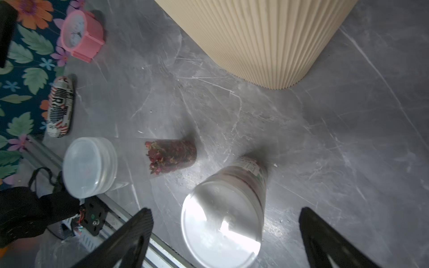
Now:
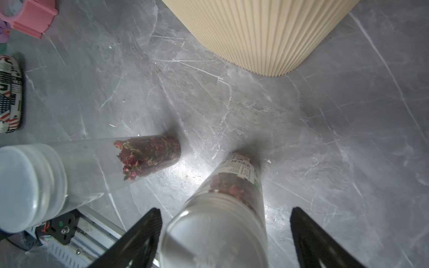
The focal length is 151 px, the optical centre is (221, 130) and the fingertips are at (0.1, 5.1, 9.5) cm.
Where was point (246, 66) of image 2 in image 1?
[254, 81]
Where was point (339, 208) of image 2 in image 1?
[344, 212]
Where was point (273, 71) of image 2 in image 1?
[278, 84]
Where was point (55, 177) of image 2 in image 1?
[110, 162]
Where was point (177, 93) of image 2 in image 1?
[195, 104]
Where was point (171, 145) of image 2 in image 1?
[189, 148]
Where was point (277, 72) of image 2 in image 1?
[281, 85]
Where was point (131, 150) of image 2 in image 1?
[157, 148]
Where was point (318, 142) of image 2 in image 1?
[320, 148]
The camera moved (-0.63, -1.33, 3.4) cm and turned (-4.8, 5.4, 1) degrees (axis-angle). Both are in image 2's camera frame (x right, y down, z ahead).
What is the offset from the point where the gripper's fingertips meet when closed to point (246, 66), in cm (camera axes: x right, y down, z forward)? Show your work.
Same point in image 1: (254, 81)
Lens distortion: small
Corrected for the turn = (254, 81) rotated by (4.8, -5.4, -1) degrees = (239, 67)
Parallax in x = 239 − 246 = -7 px, too small to triangulate
Depth ≈ 22.6 cm
Right of the camera ≈ 3.8 cm
Down from the camera ≈ -8.9 cm
From the fingertips = (right, down, depth) − fingertips = (3.8, -8.9, 22.6) − (0.1, 5.1, 9.5) = (3.7, -14.0, 13.1) cm
Is that point where the fingertips would close? no
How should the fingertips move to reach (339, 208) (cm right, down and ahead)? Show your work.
Same point in image 1: (344, 212)
Lens distortion: small
Corrected for the turn = (344, 212) rotated by (4.8, -5.4, -1) degrees = (319, 190)
Parallax in x = 319 − 339 = -20 px
Pixels from centre = 319 − 221 = 98 px
Depth = (focal length × move right − pixels from centre × move ahead) / parallax = (151 × (-0.63) − 98 × 3.4) / (-20) = (-95.13 − 333.2) / (-20) = -428.33 / (-20) = 21.4 cm
Right of the camera ≈ 16.9 cm
Down from the camera ≈ 10.4 cm
From the fingertips = (right, down, depth) − fingertips = (16.9, 10.4, 21.4) − (0.1, 5.1, 9.5) = (16.8, 5.3, 11.9) cm
Is that point where the fingertips would close? no
